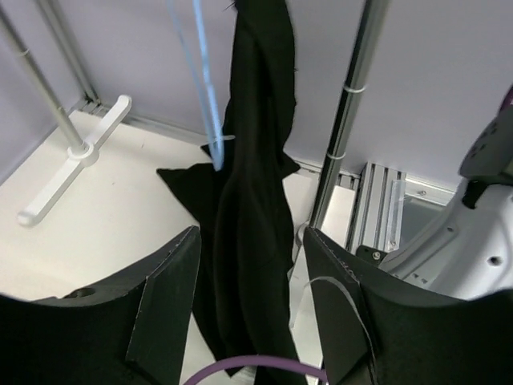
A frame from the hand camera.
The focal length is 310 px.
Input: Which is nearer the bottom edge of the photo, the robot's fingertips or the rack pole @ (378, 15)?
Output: the robot's fingertips
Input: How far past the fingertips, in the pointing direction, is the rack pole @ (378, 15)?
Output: approx. 18.9 centimeters
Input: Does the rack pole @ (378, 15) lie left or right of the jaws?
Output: right
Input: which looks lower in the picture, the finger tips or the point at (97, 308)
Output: the point at (97, 308)
